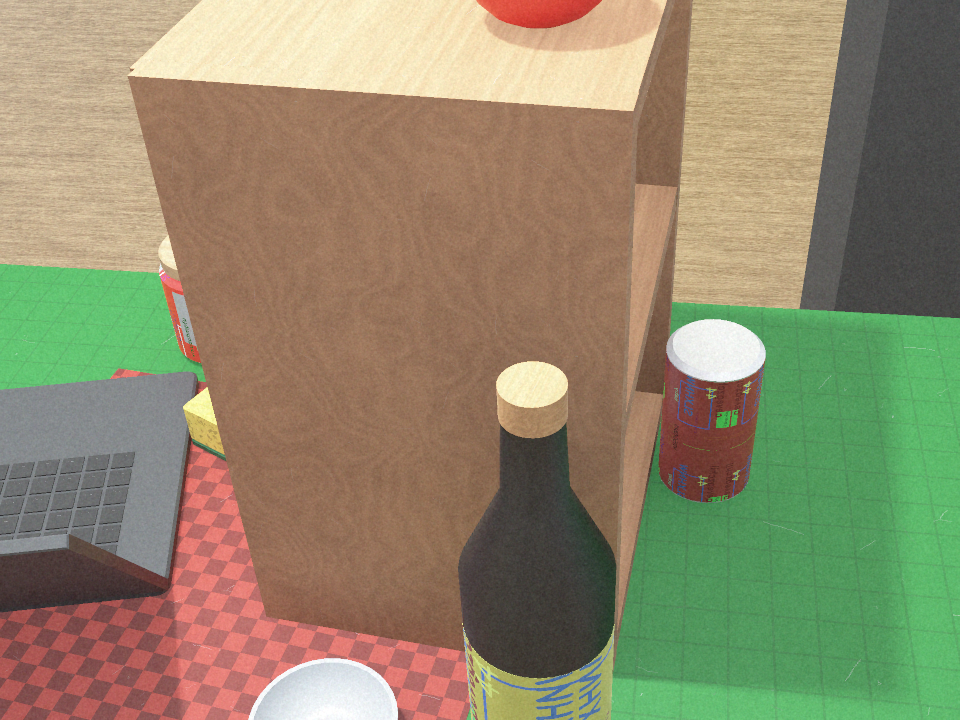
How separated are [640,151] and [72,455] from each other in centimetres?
48.4

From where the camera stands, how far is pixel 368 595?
73.9 centimetres

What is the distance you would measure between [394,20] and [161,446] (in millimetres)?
450

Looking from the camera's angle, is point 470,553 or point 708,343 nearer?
point 470,553

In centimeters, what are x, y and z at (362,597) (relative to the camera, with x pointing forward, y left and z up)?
(74.2, 7.4, -15.0)

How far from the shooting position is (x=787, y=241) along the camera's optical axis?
276.0 centimetres

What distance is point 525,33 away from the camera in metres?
0.552

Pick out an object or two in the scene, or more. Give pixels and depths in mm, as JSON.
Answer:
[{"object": "bottle", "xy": [537, 571], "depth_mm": 525}]

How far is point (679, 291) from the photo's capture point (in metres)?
2.627

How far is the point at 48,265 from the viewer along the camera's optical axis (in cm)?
283.4

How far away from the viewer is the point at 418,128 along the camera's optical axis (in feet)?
1.693

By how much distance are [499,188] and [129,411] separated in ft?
1.683

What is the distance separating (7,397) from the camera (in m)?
0.954

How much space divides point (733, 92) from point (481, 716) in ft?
9.869

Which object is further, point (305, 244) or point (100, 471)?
point (100, 471)

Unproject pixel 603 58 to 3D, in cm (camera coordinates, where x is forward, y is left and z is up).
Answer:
(52.7, -5.6, 13.6)

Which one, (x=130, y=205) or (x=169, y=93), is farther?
(x=130, y=205)

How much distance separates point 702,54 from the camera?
11.696 ft
